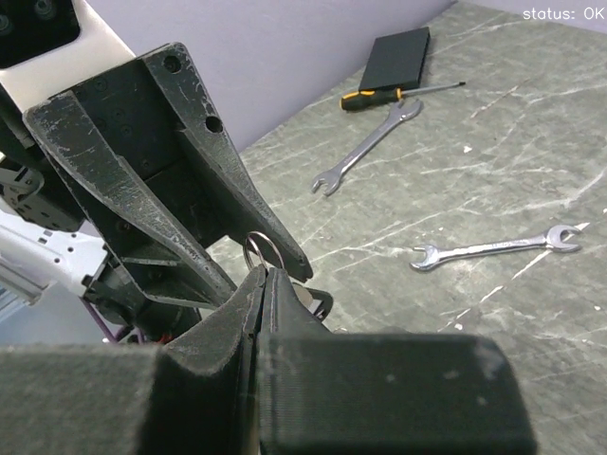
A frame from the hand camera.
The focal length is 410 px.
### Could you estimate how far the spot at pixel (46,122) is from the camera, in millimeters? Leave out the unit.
159

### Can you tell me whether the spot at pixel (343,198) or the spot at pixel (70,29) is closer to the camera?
spot at pixel (70,29)

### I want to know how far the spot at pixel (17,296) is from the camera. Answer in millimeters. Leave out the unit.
784

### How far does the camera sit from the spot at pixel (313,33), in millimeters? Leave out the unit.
744

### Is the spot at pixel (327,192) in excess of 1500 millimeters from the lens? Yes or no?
no

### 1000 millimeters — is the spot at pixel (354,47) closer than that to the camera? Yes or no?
yes

